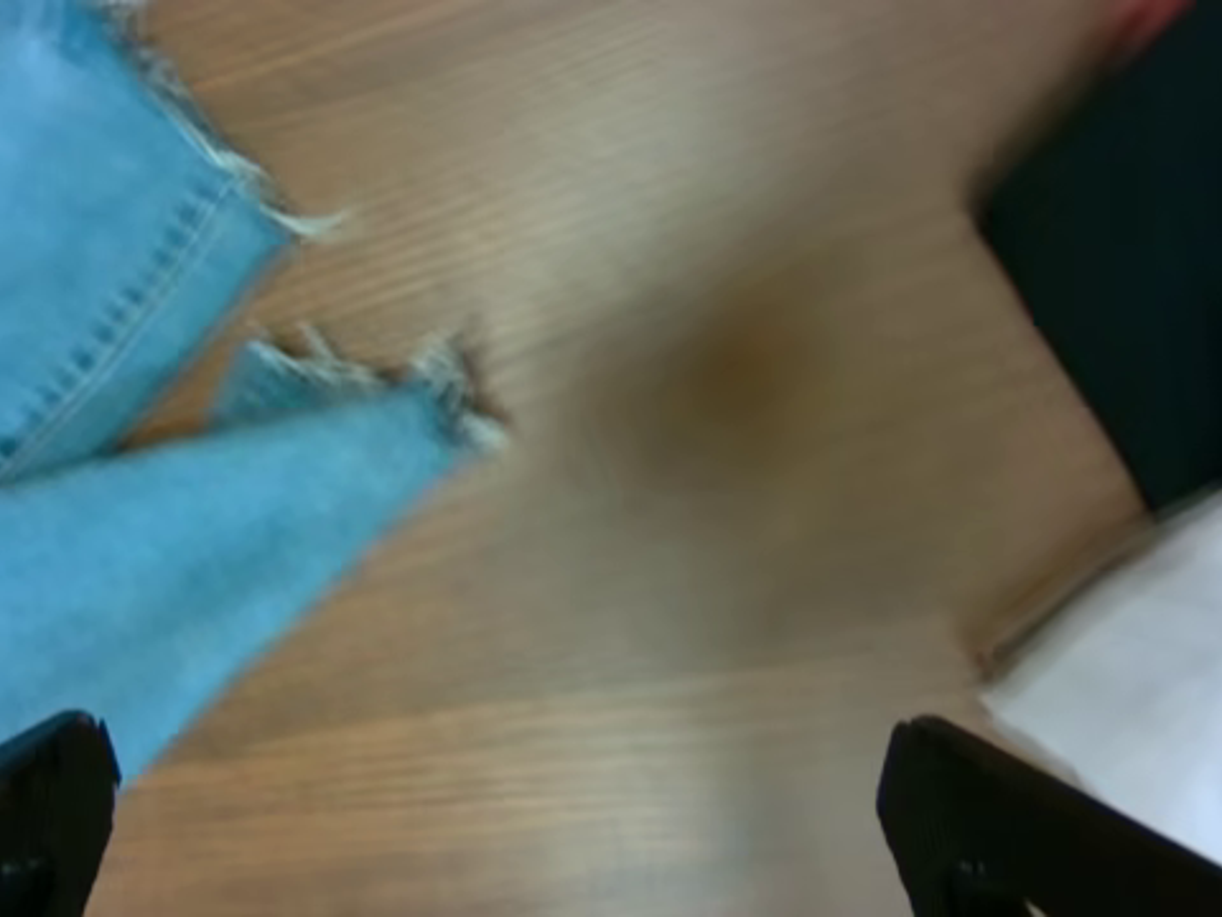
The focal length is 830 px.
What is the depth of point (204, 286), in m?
0.270
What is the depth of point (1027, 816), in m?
0.070
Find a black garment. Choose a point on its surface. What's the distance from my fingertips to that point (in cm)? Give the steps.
Where the fingertips would meet: at (494, 758), depth ≈ 9.5 cm
Black garment: at (1151, 217), depth ≈ 20.0 cm
Forward = object depth - fingertip depth = 20.0 - 9.5 = 10.5 cm
Right of the fingertips ≈ 16.1 cm
Down from the fingertips ≈ -9.3 cm
Distance = √(forward² + right² + down²) = √(10.5² + 16.1² + (-9.3)²) = 21.4 cm
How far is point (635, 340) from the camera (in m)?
0.246
